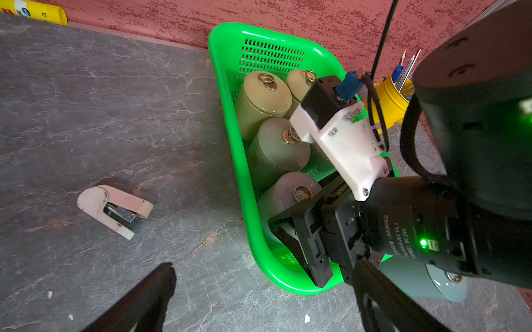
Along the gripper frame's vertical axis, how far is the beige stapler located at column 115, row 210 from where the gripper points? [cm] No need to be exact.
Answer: The gripper should go 5 cm down.
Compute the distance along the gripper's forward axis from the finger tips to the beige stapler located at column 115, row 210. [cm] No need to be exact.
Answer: Around 11 cm to go.
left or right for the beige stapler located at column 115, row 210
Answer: Should be left.
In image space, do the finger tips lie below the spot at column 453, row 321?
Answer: No.
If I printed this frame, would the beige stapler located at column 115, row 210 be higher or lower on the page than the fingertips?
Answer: The beige stapler located at column 115, row 210 is higher in the frame.
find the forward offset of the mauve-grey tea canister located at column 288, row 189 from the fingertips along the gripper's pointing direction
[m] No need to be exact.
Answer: 0.12 m forward.
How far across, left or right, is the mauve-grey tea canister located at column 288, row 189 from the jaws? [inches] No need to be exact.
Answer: It comes to 1 in right.
